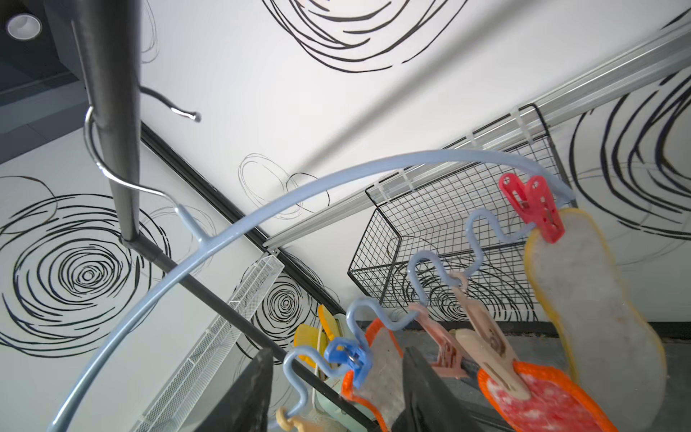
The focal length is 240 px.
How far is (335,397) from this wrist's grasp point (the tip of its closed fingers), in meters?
0.425

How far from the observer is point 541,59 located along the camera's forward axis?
26.6 centimetres

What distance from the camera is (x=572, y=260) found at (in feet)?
0.572

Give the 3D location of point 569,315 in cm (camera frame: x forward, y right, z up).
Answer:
(18.6, 17.9, -7.2)

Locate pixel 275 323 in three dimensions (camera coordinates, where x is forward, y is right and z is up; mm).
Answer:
(761, -200, -319)

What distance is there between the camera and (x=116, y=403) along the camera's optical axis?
20.05 inches

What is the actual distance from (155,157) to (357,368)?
0.778 m

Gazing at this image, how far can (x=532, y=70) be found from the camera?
0.275 meters

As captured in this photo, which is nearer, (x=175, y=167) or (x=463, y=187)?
(x=463, y=187)

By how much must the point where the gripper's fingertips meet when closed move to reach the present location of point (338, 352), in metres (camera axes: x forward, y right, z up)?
(0.060, -0.001, -0.032)

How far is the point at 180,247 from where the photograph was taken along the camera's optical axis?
65.8 centimetres

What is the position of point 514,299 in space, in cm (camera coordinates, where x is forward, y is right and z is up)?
(51.1, 37.3, -16.6)

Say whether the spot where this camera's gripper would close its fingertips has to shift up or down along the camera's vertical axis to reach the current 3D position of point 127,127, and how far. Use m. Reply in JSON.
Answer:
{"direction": "up", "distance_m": 0.089}

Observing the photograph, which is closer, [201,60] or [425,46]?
[425,46]

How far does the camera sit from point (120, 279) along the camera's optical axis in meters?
0.566

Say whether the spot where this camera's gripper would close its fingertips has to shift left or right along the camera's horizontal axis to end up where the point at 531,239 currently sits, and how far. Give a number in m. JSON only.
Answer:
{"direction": "right", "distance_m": 0.137}

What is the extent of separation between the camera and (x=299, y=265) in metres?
0.842

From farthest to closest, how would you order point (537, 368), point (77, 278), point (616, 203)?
1. point (77, 278)
2. point (616, 203)
3. point (537, 368)

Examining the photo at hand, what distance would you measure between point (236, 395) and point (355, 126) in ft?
1.290

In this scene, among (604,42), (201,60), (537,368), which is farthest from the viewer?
(201,60)

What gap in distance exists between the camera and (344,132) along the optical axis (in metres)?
0.425

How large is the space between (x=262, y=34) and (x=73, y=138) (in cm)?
57.0

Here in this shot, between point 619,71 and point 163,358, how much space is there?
89.4cm

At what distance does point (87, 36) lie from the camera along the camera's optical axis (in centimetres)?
7.6

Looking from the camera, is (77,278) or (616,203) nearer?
(616,203)

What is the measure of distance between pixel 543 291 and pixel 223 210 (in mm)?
753

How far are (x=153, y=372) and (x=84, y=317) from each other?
0.599 feet
